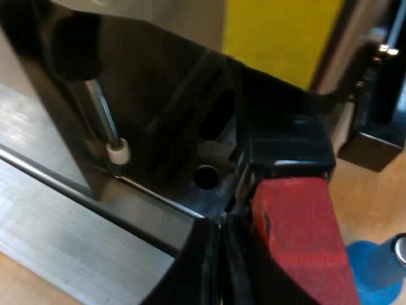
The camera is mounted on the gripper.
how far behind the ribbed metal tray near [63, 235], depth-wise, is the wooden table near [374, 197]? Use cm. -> 8.4
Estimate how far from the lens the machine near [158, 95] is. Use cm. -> 27.9
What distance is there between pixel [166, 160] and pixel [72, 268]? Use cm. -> 9.3
